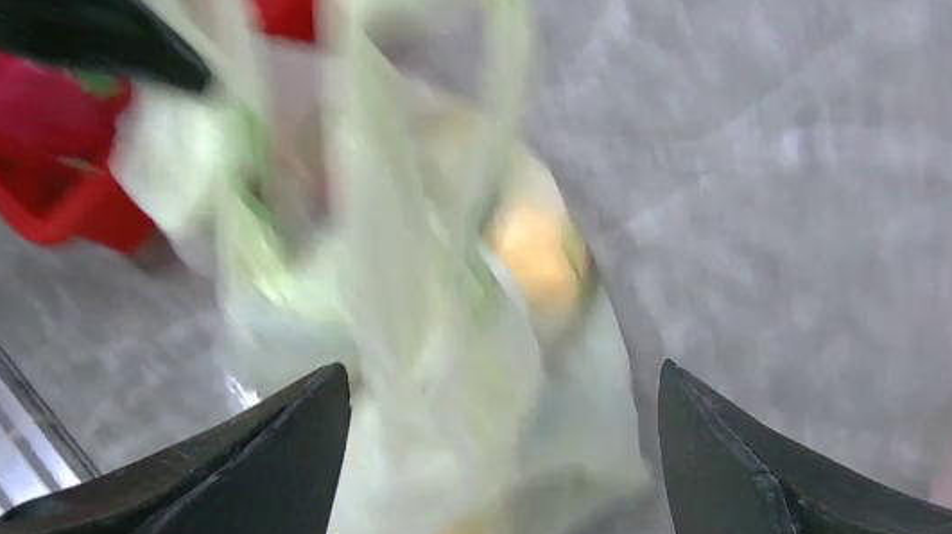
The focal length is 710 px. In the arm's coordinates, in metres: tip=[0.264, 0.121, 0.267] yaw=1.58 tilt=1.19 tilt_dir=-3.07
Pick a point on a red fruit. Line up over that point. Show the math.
Red fruit: pixel (31, 113)
Where the gripper would land: (589, 461)
Offset right in the picture ≈ -0.320 m
Offset up in the picture ≈ 0.198 m
Picture right, in the arm's axes = (cos(yaw), sin(yaw)) = (cos(1.58), sin(1.58)) = (-0.009, 1.000)
Picture up, in the arm's axes = (-sin(yaw), cos(yaw)) = (-1.000, -0.009)
Move = offset right × picture right + offset up × picture up = -0.320 × (-0.009, 1.000) + 0.198 × (-1.000, -0.009) = (-0.195, -0.322) m
New position = tip + move = (0.264, 0.121) + (-0.195, -0.322) = (0.069, -0.201) m
Length of the move = √((-0.195)² + (-0.322)²) = 0.376 m
Already lined up (within 0.02 m)? 0.376 ≥ 0.02, so no
